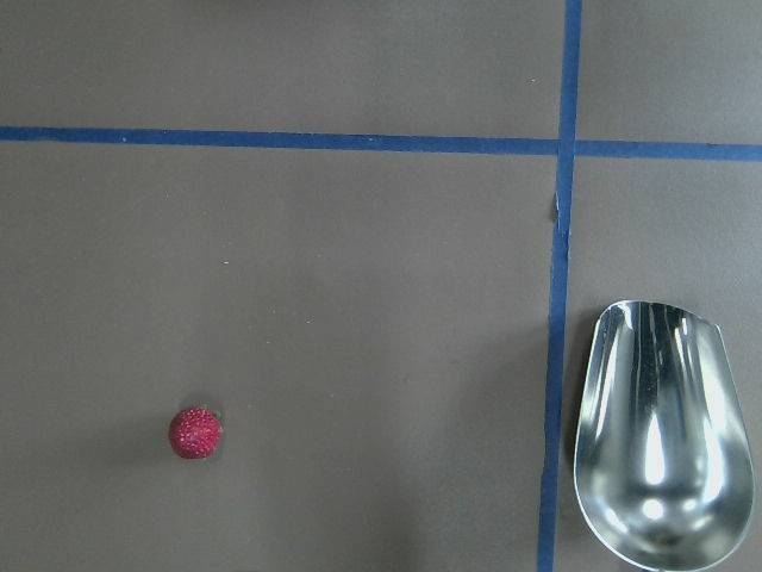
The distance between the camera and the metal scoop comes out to 33 centimetres.
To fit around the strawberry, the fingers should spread 3 centimetres.
